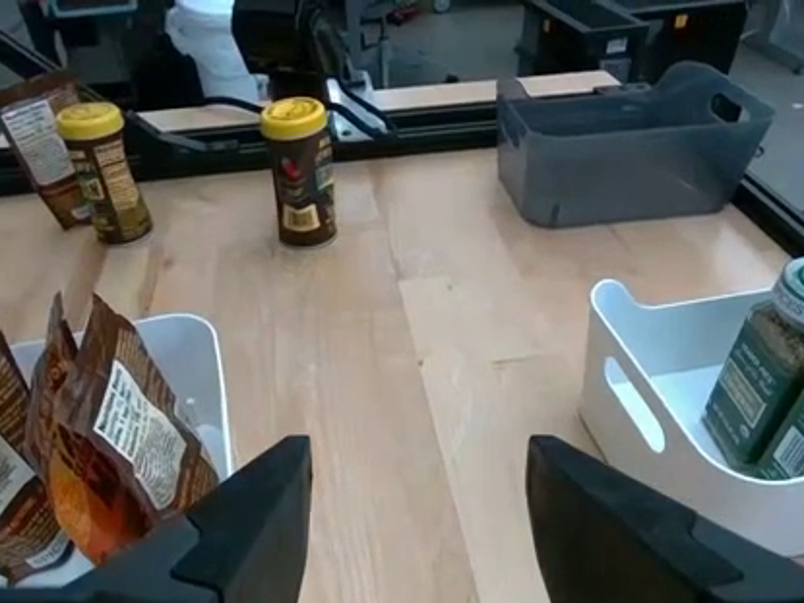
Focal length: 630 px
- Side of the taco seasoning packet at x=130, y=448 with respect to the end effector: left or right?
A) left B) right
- A
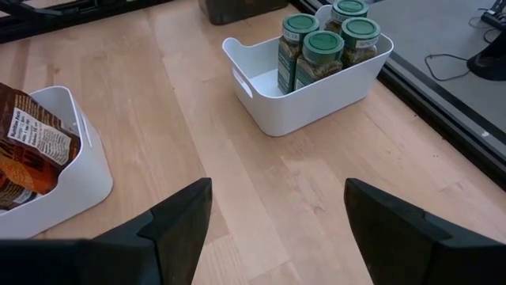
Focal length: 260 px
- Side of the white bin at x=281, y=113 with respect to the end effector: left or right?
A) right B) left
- A
